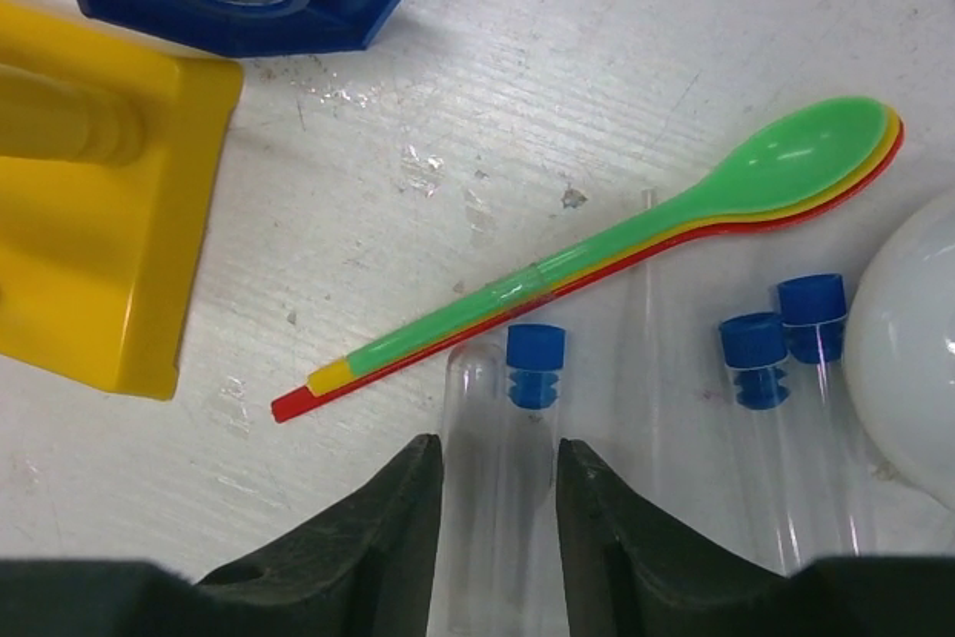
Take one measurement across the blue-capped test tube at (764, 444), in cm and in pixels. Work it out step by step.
True size ≈ 1.3 cm
Endpoints: (732, 448), (790, 441)
Size in the image = √((790 − 732)² + (448 − 441)²) = 58 px
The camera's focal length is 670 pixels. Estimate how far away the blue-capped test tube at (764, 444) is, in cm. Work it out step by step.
Distance from the camera = focal length × true size / size in the image = 670 × 1.3 / 58 = 15.0 cm
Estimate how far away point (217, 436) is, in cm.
16.2
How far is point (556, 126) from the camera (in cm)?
14.1
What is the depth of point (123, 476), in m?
0.17
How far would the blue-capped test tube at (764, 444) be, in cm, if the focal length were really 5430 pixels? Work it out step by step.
Distance from the camera = focal length × true size / size in the image = 5430 × 1.3 / 58 = 121.7 cm
